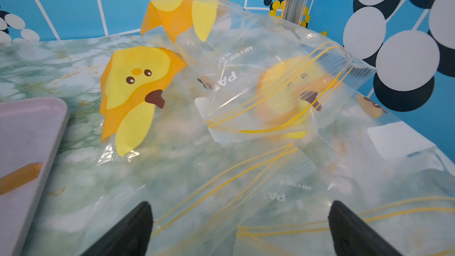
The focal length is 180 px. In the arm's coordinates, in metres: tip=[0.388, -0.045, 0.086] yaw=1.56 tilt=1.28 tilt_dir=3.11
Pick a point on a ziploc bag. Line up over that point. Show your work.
Ziploc bag: pixel (379, 174)
Spot straight below the gripper: (228, 247)
Error right in the picture ≈ 0.161 m
Error up in the picture ≈ 0.067 m
Picture right, in the arm's axes = (cos(yaw), sin(yaw)) = (cos(1.56), sin(1.56)) = (0.011, 1.000)
Picture up, in the arm's axes = (-sin(yaw), cos(yaw)) = (-1.000, 0.011)
Move = error right * picture right + error up * picture up = 0.161 * (0.011, 1.000) + 0.067 * (-1.000, 0.011) = (-0.065, 0.162) m
Target = tip + move = (0.388, -0.045) + (-0.065, 0.162) = (0.323, 0.117) m
Distance to move = sqrt((-0.065)^2 + 0.162^2) = 0.175 m
Already lined up (within 0.02 m)? 0.175 >= 0.02, so no
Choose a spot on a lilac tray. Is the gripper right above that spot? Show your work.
Lilac tray: pixel (36, 121)
Spot straight below the gripper: (228, 247)
Error right in the picture ≈ -0.214 m
Error up in the picture ≈ 0.099 m
Picture right, in the arm's axes = (cos(yaw), sin(yaw)) = (cos(1.56), sin(1.56)) = (0.011, 1.000)
Picture up, in the arm's axes = (-sin(yaw), cos(yaw)) = (-1.000, 0.011)
Move = error right * picture right + error up * picture up = -0.214 * (0.011, 1.000) + 0.099 * (-1.000, 0.011) = (-0.101, -0.213) m
Target = tip + move = (0.388, -0.045) + (-0.101, -0.213) = (0.287, -0.258) m
Distance to move = sqrt((-0.101)^2 + (-0.213)^2) = 0.236 m
Lined up (within 0.02 m)? 0.236 >= 0.02, so no
